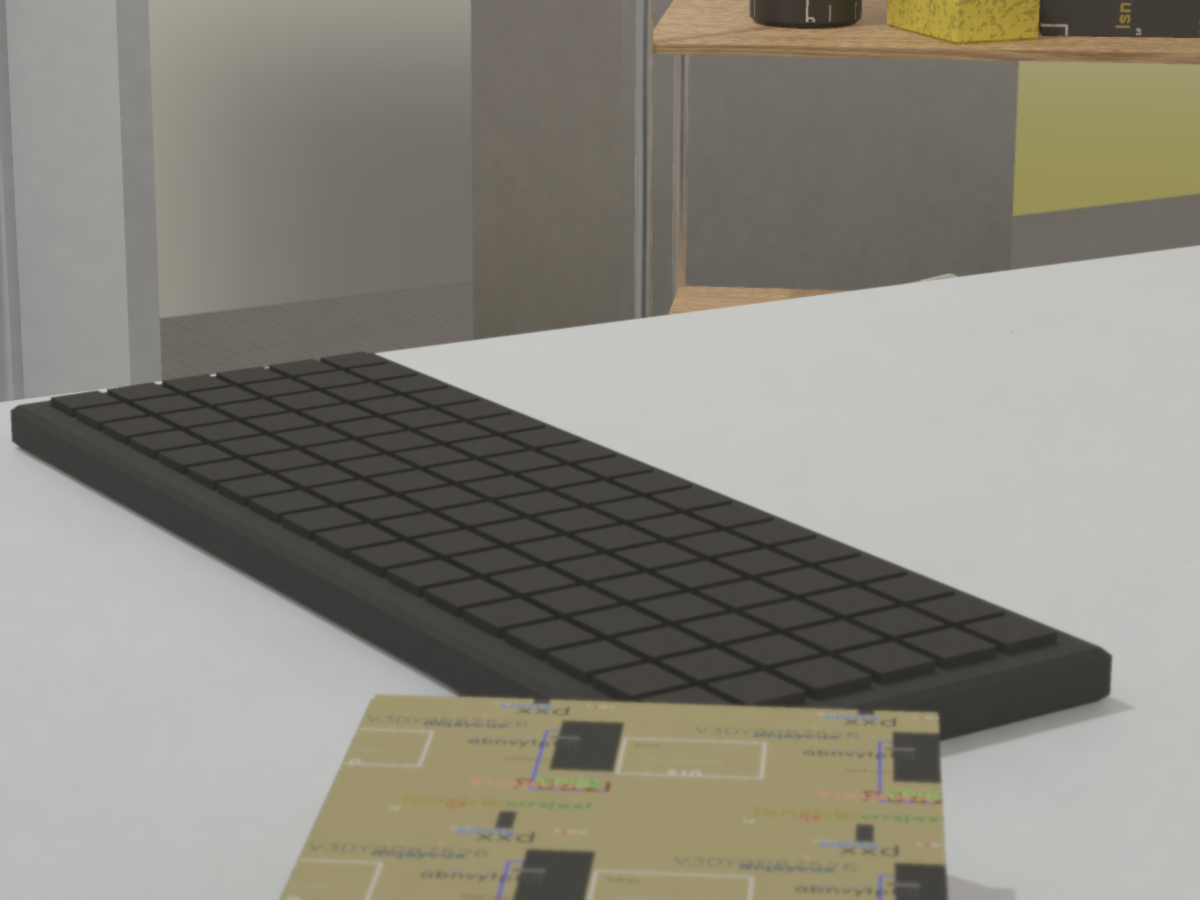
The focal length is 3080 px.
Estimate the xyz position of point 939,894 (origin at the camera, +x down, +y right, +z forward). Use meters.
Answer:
(0.079, 0.061, 0.549)

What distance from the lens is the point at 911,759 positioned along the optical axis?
2.010ft

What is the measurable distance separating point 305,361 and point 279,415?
68 millimetres

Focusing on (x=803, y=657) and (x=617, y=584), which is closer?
(x=803, y=657)

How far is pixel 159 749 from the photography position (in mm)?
710

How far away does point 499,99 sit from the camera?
351.5 centimetres

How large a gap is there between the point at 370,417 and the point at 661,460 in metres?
0.091

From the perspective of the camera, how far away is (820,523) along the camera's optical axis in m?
0.885

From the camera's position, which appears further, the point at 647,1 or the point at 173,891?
the point at 647,1

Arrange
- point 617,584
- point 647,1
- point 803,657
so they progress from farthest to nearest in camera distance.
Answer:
point 647,1
point 617,584
point 803,657

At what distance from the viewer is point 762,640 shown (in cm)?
73.4

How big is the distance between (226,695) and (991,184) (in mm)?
2890

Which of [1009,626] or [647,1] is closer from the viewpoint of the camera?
[1009,626]

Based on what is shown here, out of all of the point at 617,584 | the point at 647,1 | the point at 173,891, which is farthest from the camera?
the point at 647,1

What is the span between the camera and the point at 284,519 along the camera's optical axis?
32.67 inches

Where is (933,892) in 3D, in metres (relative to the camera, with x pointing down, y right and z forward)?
(0.079, 0.060, 0.550)

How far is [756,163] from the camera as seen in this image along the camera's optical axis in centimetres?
338.5

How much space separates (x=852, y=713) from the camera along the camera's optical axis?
2.093 ft

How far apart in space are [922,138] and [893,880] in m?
2.986

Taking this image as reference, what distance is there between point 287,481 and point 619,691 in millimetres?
196

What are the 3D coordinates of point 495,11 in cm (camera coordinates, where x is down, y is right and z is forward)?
(-49.8, -11.9, 349.5)

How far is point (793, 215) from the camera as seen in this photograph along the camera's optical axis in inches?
134.92

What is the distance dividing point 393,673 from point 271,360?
13.360ft
